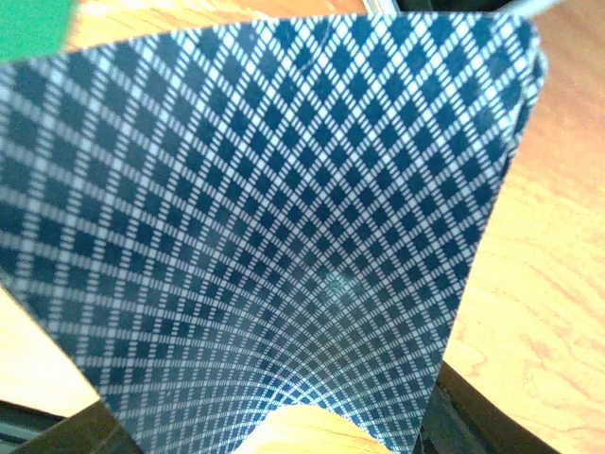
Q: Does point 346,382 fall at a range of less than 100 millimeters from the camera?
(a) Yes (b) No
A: (a) Yes
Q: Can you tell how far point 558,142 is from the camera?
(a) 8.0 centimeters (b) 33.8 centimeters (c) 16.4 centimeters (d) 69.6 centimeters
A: (c) 16.4 centimeters
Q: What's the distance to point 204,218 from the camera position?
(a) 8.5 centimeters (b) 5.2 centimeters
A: (b) 5.2 centimeters
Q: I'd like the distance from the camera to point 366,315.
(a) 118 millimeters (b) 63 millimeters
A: (b) 63 millimeters
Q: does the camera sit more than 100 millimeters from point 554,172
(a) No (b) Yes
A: (b) Yes
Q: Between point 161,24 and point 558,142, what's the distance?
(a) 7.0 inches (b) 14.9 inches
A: (a) 7.0 inches
